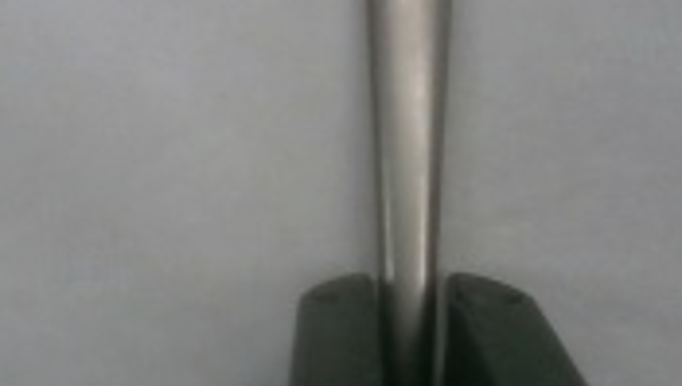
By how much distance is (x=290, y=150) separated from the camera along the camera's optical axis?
0.364 feet

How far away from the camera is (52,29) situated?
11.3 centimetres

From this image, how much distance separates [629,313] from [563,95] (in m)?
0.029

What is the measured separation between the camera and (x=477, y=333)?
0.079 metres

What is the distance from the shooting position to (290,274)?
111 millimetres

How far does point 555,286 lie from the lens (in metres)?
0.109

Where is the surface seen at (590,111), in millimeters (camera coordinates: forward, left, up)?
(109, -32, 10)

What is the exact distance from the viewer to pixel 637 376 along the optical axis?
0.108 metres

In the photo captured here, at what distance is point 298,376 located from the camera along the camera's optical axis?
0.075 metres

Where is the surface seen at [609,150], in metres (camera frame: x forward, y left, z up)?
(0.109, -0.034, 0.005)

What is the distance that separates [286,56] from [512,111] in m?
0.030

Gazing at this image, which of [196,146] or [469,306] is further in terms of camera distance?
[196,146]

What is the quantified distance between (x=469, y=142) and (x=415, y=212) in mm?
14

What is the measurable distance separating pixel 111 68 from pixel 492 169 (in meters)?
0.051

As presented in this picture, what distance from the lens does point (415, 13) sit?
101mm

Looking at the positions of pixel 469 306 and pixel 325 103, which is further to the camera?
pixel 325 103

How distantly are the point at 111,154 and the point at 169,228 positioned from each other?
0.040 ft

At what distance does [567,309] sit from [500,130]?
2.5 cm

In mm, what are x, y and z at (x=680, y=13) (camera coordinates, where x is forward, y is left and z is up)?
(109, -42, 22)

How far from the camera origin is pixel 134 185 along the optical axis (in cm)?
11.2
